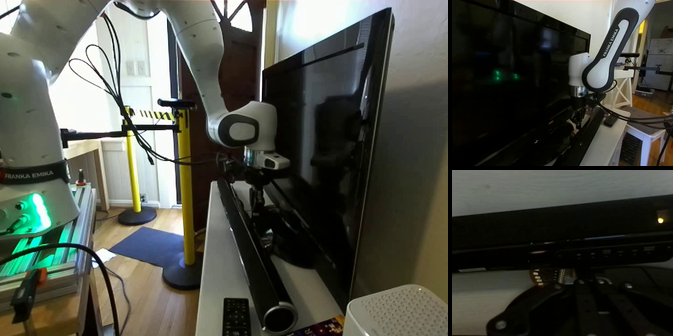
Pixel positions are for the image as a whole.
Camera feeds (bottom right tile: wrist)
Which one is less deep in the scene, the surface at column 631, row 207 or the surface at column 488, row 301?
the surface at column 631, row 207
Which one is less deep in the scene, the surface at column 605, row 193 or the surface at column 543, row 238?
the surface at column 543, row 238
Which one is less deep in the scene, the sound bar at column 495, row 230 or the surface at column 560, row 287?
the surface at column 560, row 287
